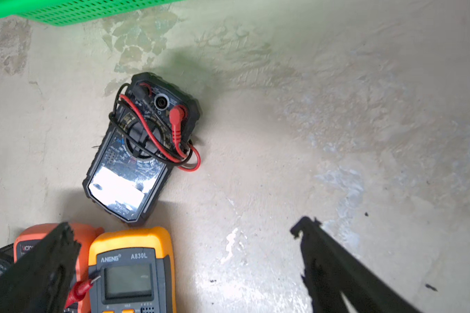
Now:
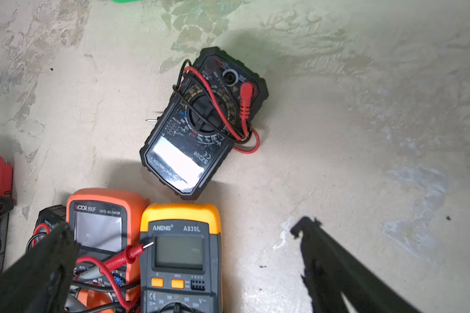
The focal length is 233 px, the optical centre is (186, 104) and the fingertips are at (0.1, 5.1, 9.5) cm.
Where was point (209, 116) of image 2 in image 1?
[145, 142]
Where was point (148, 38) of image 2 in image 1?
[91, 60]
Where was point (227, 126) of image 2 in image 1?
[162, 151]
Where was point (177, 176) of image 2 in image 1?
[121, 204]
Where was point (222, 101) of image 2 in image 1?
[156, 125]
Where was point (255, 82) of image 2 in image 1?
[186, 104]
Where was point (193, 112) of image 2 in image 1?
[129, 139]
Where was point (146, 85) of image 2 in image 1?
[93, 110]
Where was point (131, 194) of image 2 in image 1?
[79, 227]
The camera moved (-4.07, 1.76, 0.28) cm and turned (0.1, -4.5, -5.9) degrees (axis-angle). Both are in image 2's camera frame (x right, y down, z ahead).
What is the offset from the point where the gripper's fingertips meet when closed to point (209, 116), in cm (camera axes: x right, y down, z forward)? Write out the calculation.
Match in image 1: (145, 142)
Lens distortion: small
Corrected for the turn = (145, 142) rotated by (-0.1, 4.5, 5.9) degrees = (160, 139)
Shift in x = 160 - 209 = -49 px
Pixels from centre = 160 - 186 = -26 px
Depth = (focal length * move right - pixels from centre * move ahead) / shift = (233 * (-4.07) - (-26) * 0.28) / (-49) = (-948.31 - (-7.28)) / (-49) = -941.03 / (-49) = 19.2 cm
Right of the camera = (x - centre x) * depth / focal length = (209 - 186) * 19.2 / 233 = 1.9 cm
Down from the camera = (y - centre y) * depth / focal length = (116 - 104) * 19.2 / 233 = 1.0 cm
From the fingertips = (right, down, depth) - fingertips = (1.9, 1.0, 19.2) - (0.1, 5.1, 9.5) = (1.8, -4.1, 9.7) cm
Between the fingers? no
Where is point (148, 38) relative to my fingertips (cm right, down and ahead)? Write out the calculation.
Match in image 1: (91, 60)
Lens distortion: small
Corrected for the turn = (91, 60) rotated by (-0.1, 4.5, 5.9) degrees = (117, 53)
Shift in x = 117 - 148 = -31 px
Pixels from centre = 117 - 186 = -69 px
Depth = (focal length * move right - pixels from centre * move ahead) / shift = (233 * (-4.07) - (-69) * 0.28) / (-31) = (-948.31 - (-19.32)) / (-31) = -928.99 / (-31) = 30.0 cm
Right of the camera ≈ -4.9 cm
Down from the camera ≈ -8.0 cm
From the fingertips = (right, down, depth) - fingertips = (-4.9, -8.0, 30.0) - (0.1, 5.1, 9.5) = (-5.0, -13.1, 20.5) cm
Between the fingers? no
